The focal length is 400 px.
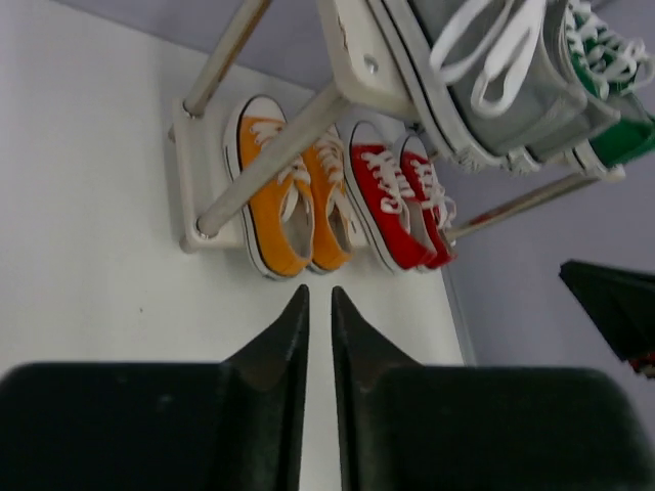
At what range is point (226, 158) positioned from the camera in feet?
1.62

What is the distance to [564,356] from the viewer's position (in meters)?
0.71

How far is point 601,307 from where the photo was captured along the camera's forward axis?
32.5 cm

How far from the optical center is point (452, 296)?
0.81m

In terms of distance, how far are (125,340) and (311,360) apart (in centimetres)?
24.0

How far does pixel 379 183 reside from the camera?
0.60m

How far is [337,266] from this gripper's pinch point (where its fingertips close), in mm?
348

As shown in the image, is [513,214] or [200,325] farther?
[513,214]

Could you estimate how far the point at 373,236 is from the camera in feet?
1.96

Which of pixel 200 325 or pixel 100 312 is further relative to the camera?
pixel 200 325

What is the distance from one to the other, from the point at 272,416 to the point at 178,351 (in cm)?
44.7

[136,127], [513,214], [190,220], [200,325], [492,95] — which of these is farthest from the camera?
[513,214]

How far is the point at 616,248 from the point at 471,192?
0.961 ft

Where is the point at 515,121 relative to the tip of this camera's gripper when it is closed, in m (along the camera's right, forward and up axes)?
(0.115, 0.090, 0.094)

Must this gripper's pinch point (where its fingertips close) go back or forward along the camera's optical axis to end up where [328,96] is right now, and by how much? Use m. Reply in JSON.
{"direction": "forward", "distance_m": 0.125}

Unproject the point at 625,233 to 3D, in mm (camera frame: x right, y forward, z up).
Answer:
(485, 648, 23)

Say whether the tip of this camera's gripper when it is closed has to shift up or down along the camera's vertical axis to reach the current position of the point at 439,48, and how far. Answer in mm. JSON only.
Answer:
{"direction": "up", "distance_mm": 137}

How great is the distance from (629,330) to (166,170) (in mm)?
520

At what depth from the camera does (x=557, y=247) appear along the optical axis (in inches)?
28.68

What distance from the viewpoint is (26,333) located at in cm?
37.5

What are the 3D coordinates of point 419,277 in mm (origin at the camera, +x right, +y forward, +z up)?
(171, 759, -56)

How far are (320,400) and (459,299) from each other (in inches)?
15.80

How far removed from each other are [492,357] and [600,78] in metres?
0.58

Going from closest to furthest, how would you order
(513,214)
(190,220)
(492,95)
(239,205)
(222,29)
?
(492,95) < (239,205) < (190,220) < (222,29) < (513,214)

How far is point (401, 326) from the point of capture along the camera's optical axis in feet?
2.25

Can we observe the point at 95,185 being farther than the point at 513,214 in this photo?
No

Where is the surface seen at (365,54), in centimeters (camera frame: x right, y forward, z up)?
(2.4, 25.3, 12.2)
